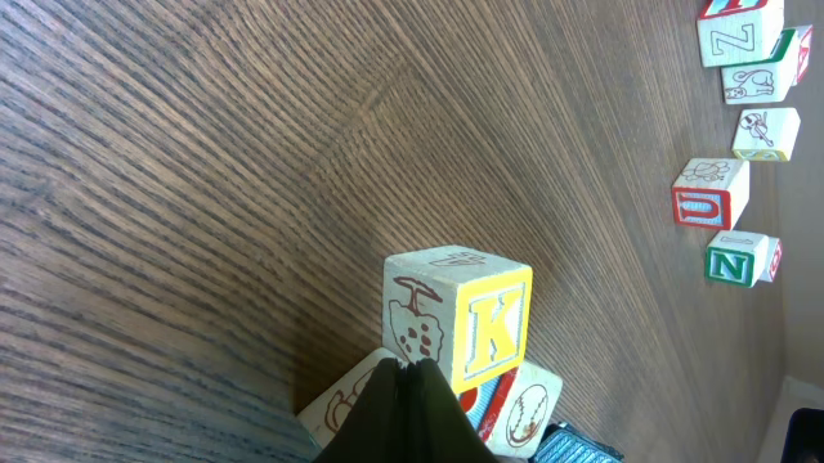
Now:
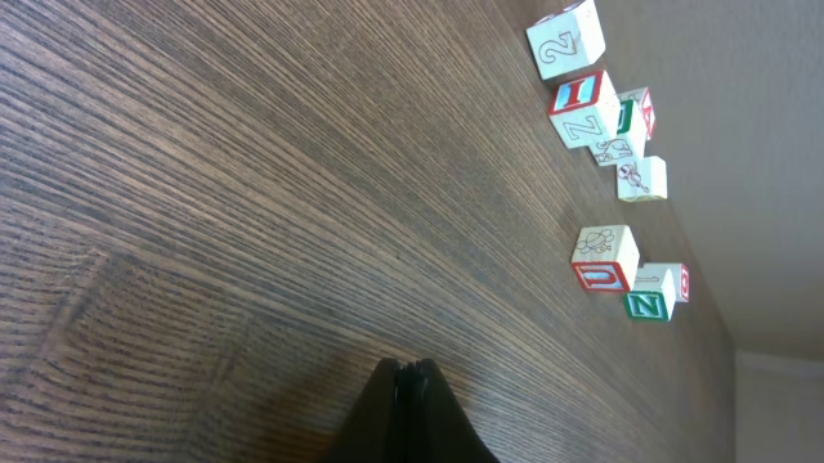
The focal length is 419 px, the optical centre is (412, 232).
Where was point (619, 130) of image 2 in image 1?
[769, 59]
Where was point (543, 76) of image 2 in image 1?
out of view
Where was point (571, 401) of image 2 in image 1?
[632, 324]
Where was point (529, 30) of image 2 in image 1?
out of view
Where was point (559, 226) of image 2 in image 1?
[672, 144]
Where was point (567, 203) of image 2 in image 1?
[685, 125]
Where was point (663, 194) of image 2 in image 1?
[787, 153]
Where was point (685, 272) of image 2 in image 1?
[779, 249]
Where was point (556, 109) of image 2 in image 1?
[708, 14]
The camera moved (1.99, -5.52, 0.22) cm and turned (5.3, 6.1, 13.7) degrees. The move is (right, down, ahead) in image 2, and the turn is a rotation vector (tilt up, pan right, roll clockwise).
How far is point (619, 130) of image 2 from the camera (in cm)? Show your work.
Match in image 1: (769, 59)
Lens distortion: small
Without the rotation = (769, 59) rotated by (-5.3, -6.1, -13.7) degrees = (647, 48)
Shift in y = 48 − 130 = -82 px
Pixels from centre = 48 − 232 = -184 px
Depth = (focal length × move down − pixels from centre × move ahead) ÷ shift = (419 × (-5.52) − (-184) × 0.22) ÷ (-82) = (-2312.88 − (-40.48)) ÷ (-82) = -2272.4 ÷ (-82) = 27.7 cm
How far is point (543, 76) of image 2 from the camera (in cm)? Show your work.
Match in image 1: out of view, so can't triangulate
Estimated depth ≈ 24.2 cm
